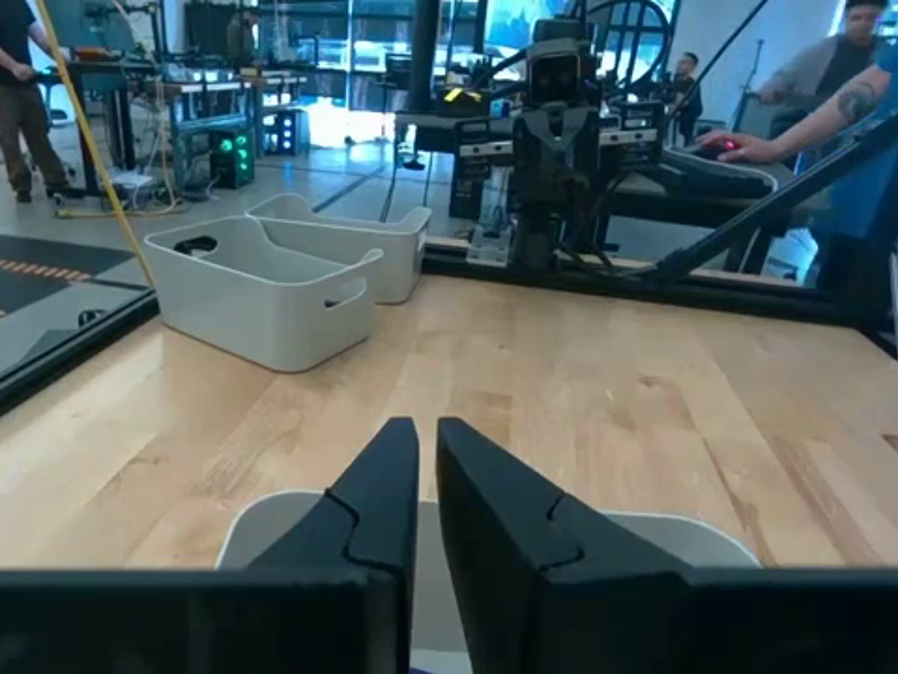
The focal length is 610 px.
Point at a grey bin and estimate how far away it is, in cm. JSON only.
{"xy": [264, 300], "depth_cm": 47.3}
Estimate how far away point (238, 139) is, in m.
5.21
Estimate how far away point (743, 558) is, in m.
0.23
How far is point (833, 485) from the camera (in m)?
0.40
